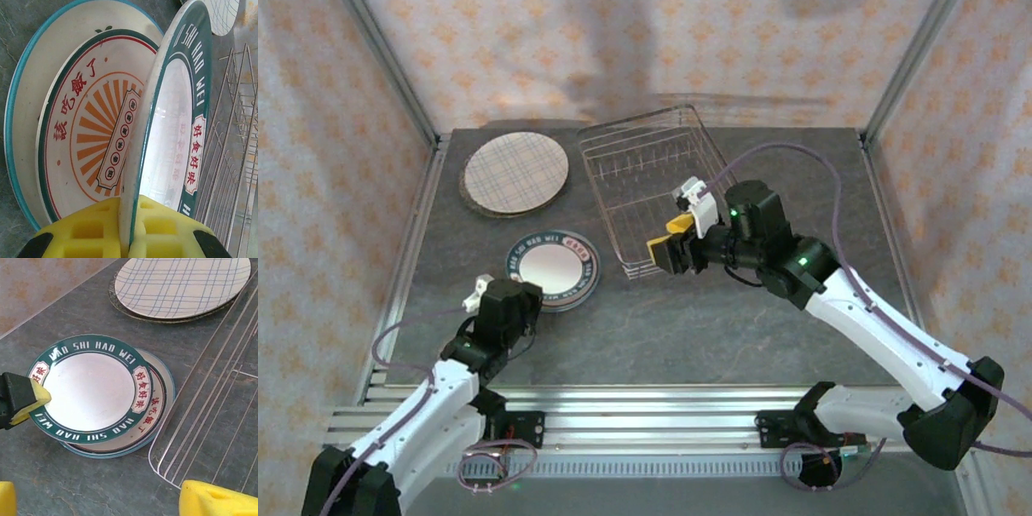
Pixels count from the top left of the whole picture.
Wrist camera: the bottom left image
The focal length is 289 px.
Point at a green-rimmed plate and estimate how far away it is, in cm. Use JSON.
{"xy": [94, 388], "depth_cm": 41.4}
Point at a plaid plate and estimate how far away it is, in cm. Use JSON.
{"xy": [182, 274], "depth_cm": 56.7}
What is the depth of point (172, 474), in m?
0.375
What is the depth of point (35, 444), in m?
0.461
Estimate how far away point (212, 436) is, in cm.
38.8
